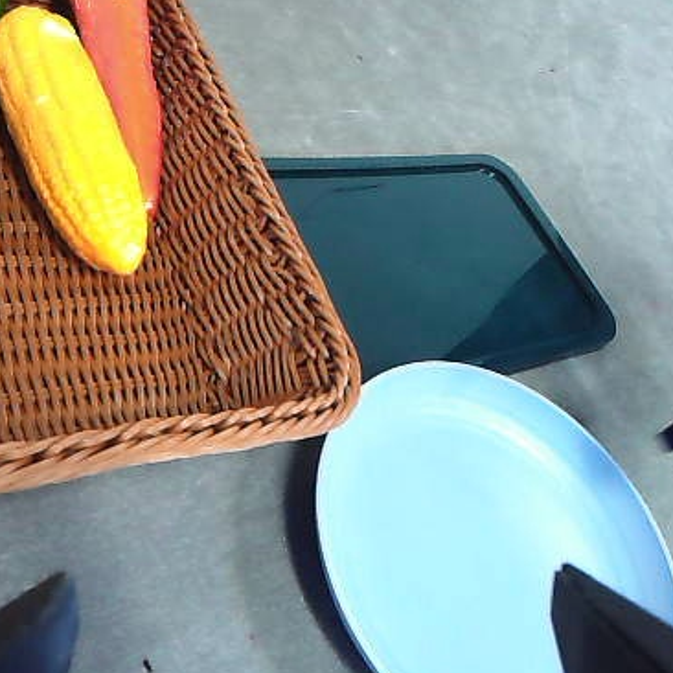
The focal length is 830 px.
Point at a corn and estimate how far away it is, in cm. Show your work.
Position in the image: (56, 105)
Edges: (16, 10), (123, 273)
Size in pixels = √((123 − 16)² + (273 − 10)²) = 284 px
Actual size ≈ 13.1 cm
Distance = focal length × actual size / size in pixels = 830 × 13.1 / 284 = 38.3 cm
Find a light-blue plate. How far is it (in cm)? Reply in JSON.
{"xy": [460, 490], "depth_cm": 41.6}
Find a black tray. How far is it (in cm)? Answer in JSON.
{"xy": [444, 262], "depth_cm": 51.5}
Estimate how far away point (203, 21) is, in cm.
54.7
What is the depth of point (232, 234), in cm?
38.4
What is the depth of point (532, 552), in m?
0.416
